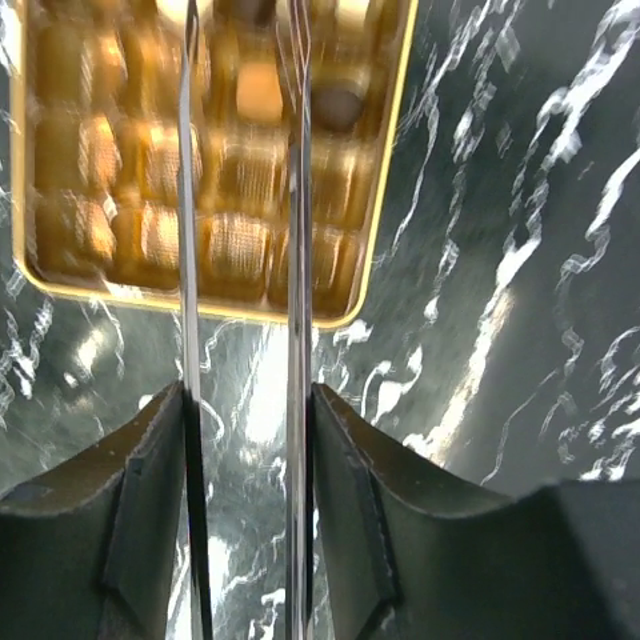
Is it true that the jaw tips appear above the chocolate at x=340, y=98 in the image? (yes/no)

No.

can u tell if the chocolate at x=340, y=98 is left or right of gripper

right

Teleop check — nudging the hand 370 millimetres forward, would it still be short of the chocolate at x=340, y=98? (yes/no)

No.

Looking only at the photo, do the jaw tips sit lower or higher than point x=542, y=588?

Higher.

